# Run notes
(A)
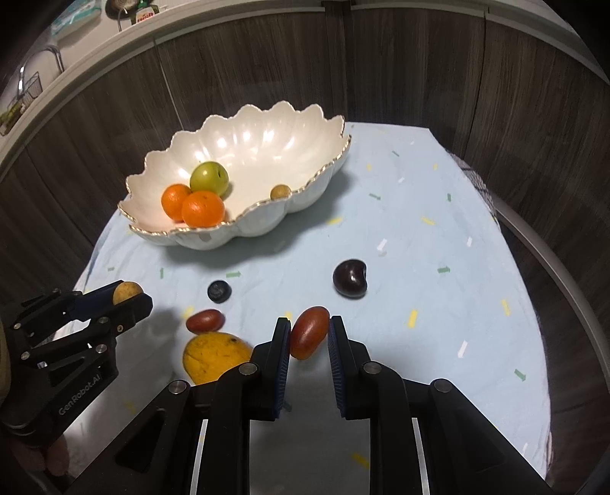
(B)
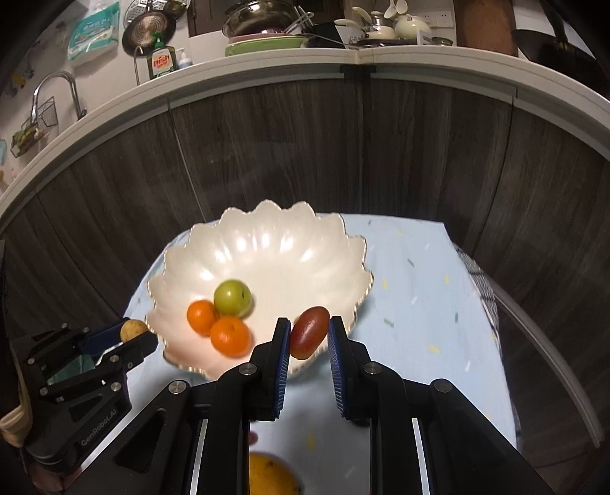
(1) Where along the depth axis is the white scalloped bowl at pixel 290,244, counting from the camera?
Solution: 36 cm
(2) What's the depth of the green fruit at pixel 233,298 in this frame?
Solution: 26 cm
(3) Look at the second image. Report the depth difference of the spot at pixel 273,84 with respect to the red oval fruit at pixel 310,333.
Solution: 27 cm
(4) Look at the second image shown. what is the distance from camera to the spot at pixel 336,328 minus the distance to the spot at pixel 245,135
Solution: -33 cm
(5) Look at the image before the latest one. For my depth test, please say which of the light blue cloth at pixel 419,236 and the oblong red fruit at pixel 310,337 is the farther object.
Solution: the light blue cloth
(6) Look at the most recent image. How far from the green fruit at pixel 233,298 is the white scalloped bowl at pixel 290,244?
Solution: 13 cm
